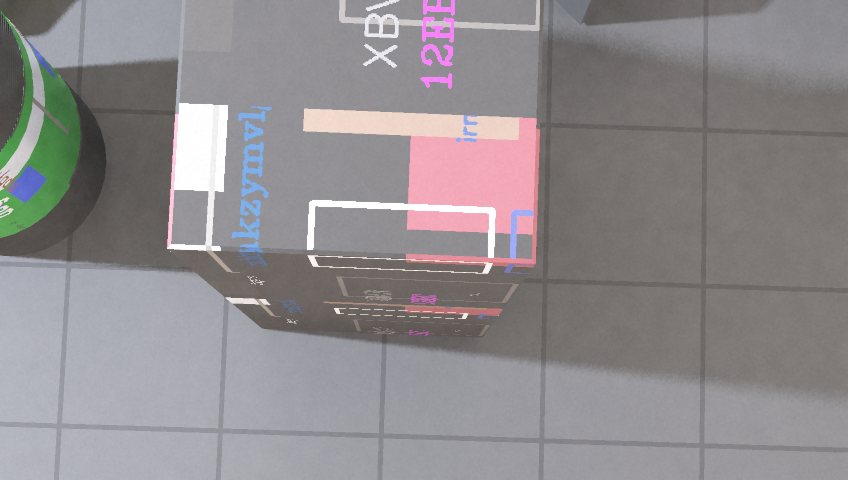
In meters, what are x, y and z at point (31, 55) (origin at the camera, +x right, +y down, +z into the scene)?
(-0.102, -0.048, 0.429)

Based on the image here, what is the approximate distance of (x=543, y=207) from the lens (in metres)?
0.526

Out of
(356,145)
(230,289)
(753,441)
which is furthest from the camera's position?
(753,441)

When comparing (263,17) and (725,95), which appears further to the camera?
(725,95)

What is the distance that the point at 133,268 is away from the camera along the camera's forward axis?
52.2 centimetres

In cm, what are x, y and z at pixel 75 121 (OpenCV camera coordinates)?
(-10.1, -3.4, 47.7)

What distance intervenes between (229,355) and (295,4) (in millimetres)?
222

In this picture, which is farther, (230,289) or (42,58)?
(42,58)

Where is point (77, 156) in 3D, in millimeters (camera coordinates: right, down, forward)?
(-101, -24, 482)

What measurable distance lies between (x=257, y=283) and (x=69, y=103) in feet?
0.427

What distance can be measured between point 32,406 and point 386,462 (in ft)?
0.369

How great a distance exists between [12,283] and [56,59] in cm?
7.3

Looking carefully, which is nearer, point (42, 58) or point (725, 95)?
point (42, 58)

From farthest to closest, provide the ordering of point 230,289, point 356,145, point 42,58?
point 42,58 → point 230,289 → point 356,145

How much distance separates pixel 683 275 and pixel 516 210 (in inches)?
8.78

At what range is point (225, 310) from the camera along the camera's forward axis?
20.49 inches

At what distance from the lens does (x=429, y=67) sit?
31.4 centimetres

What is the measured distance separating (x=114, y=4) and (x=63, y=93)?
74 mm

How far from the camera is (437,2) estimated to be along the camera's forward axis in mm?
316

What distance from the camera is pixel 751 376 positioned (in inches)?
20.47

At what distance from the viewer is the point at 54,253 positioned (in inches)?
20.55

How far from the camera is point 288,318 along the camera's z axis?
0.472 meters

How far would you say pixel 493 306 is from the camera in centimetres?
40.6
